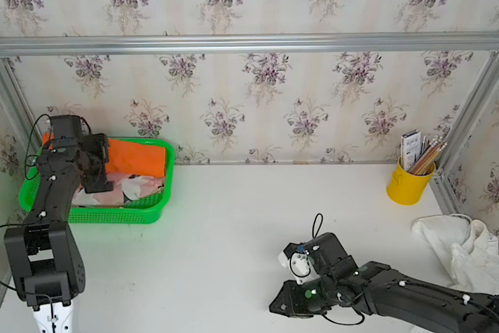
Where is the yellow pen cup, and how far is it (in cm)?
(405, 188), 111.9 cm
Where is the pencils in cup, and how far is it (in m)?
(419, 153), 1.092 m
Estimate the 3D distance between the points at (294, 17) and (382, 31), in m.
0.213
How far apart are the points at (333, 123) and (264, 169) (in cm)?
24.2
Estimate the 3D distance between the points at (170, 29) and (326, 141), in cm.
53.9
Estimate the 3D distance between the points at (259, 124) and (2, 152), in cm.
67.6
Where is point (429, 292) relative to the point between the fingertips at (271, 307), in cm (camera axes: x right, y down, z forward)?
18.3, -9.9, -31.6
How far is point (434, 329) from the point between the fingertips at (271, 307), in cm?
38.5
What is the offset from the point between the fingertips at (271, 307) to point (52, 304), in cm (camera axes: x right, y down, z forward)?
-36.0, -6.5, -24.4
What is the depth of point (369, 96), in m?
1.115
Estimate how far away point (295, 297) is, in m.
0.792
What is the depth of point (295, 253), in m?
0.839
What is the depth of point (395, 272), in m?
0.650
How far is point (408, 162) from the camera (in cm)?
109.7
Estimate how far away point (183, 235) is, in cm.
110.6
